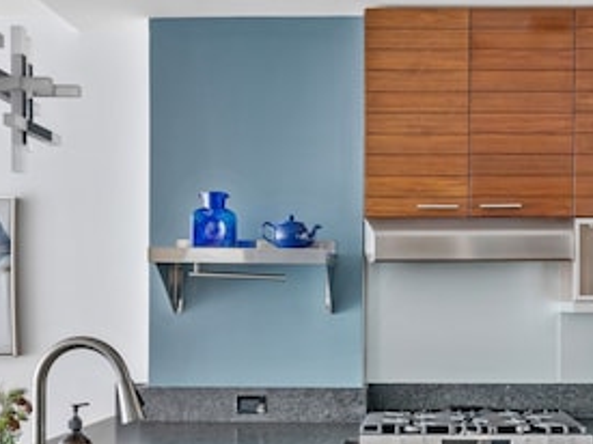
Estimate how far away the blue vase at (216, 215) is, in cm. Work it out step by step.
Opposite edges: (213, 190), (213, 247)
Real size ~ 21.4 cm
Size in pixels = 247 - 190 = 57 px
Focal length ~ 950 px
Depth = focal length * real size / size in pixels = 950 * 21.4 / 57 = 356.7 cm
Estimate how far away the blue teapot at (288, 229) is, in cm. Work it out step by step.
Opposite edges: (261, 228), (321, 228)
Real size ~ 22.6 cm
Size in pixels = 321 - 261 = 60 px
Depth = focal length * real size / size in pixels = 950 * 22.6 / 60 = 357.8 cm
